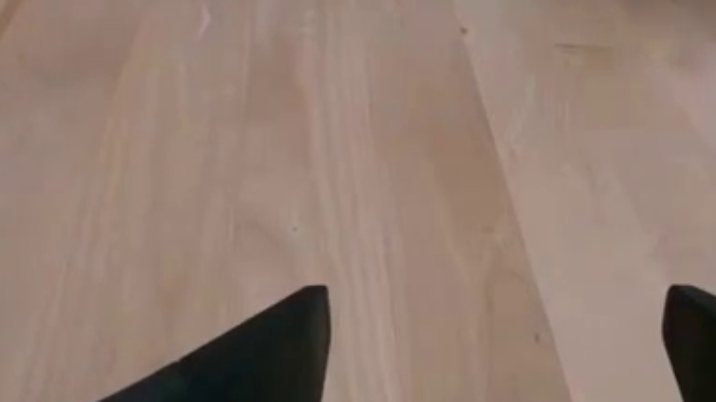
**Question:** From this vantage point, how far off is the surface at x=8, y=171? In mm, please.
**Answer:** around 206 mm

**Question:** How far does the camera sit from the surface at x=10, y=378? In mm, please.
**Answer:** around 161 mm

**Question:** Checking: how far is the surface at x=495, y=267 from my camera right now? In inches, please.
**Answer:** around 7.5 in

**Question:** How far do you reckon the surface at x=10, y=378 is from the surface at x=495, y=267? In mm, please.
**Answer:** around 134 mm

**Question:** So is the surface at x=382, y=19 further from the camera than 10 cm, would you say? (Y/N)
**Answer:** Y

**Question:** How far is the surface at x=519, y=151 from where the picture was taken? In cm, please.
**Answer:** around 22.9 cm

